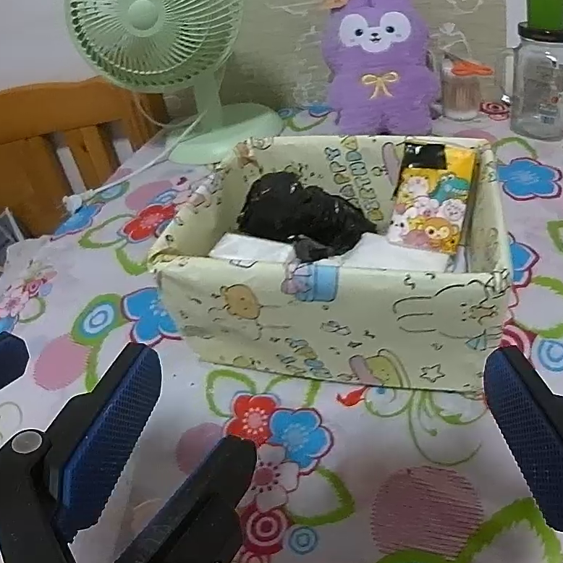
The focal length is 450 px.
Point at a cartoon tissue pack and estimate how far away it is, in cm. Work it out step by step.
Location: (430, 197)
Opposite edges: (423, 249), (443, 145)
Apparent size = √((443 − 423)² + (249 − 145)²) = 106 px
Physical size ≈ 7.4 cm
Distance = focal length × physical size / apparent size = 450 × 7.4 / 106 = 31.4 cm
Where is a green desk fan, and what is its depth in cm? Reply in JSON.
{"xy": [159, 23], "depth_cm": 42.1}
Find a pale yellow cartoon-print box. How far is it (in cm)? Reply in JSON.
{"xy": [326, 320], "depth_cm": 22.9}
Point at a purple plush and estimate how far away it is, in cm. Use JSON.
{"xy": [383, 59], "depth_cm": 51.7}
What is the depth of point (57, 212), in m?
0.896
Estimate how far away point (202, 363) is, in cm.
29.9
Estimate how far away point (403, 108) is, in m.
0.528
